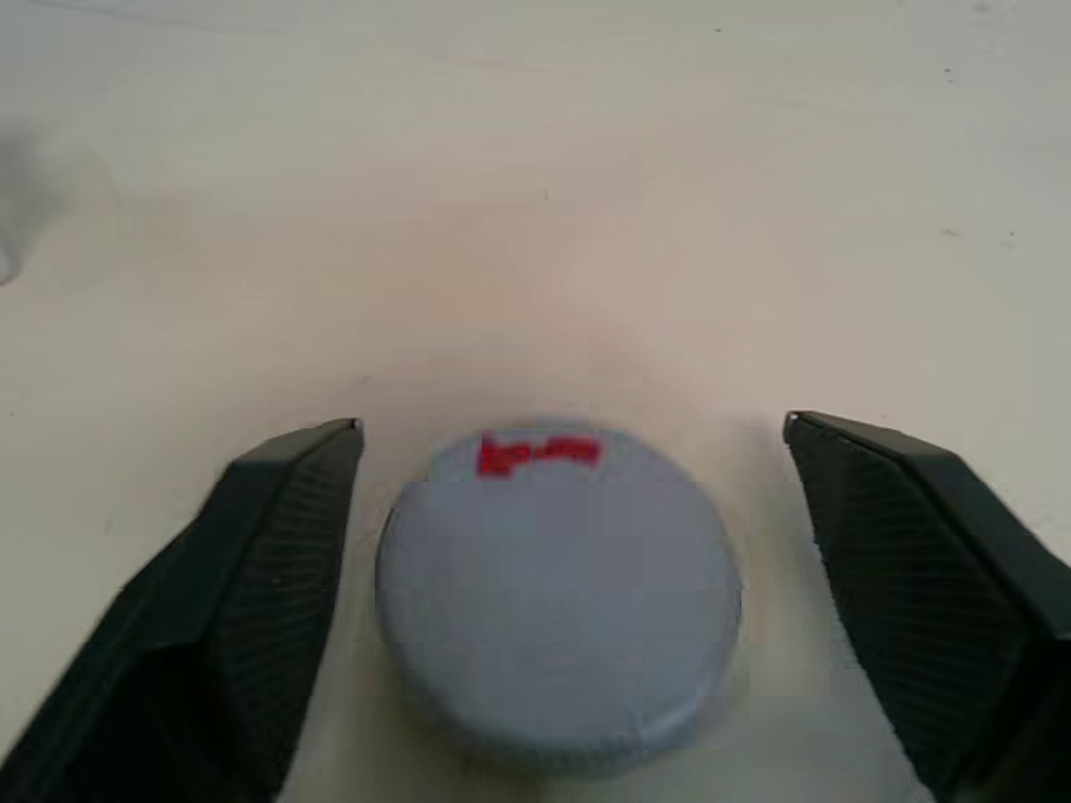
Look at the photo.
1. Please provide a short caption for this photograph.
A round grey object with a red mark rests between two dark gripper fingers on a pale surface.
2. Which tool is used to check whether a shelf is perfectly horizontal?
A spirit level
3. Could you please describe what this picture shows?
The picture shows a pale, lightly marked surface on which a round, grey object with a small red mark near its far edge sits between two black gripper fingers, with part of another light-coloured object at the left edge.
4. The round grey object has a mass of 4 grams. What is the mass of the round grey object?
The mass of the round grey object is 4 grams.
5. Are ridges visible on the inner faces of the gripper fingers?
Yes, the inner faces of the gripper fingers have visible ridges.
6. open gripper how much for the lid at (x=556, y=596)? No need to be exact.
4 centimeters
